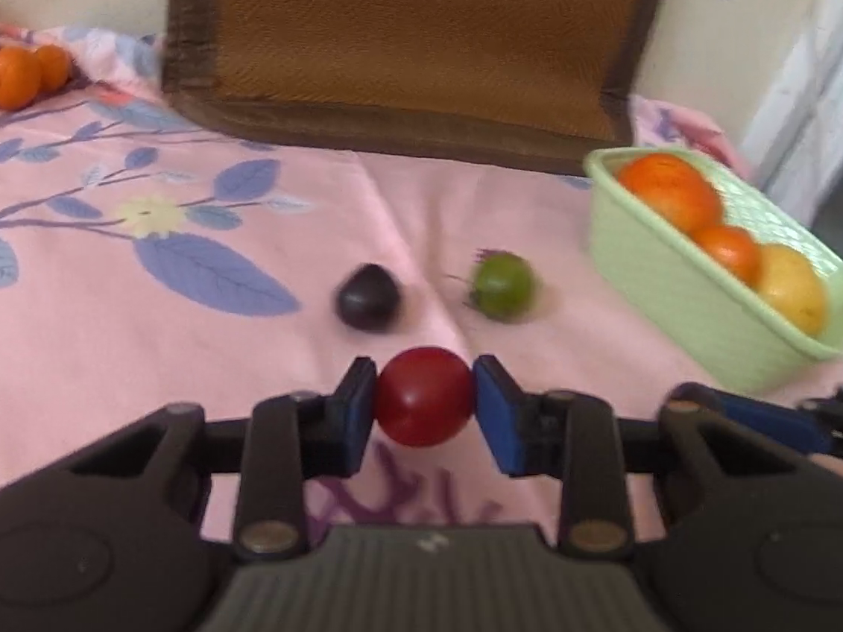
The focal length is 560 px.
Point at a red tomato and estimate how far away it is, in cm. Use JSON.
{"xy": [425, 386], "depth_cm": 13.7}
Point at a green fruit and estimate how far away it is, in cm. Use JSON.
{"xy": [504, 279], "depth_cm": 22.7}
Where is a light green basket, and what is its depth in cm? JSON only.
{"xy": [657, 268], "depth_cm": 26.0}
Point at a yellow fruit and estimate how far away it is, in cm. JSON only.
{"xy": [790, 285], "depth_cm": 23.7}
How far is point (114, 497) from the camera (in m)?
0.061
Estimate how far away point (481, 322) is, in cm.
23.0
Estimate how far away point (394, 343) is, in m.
0.205
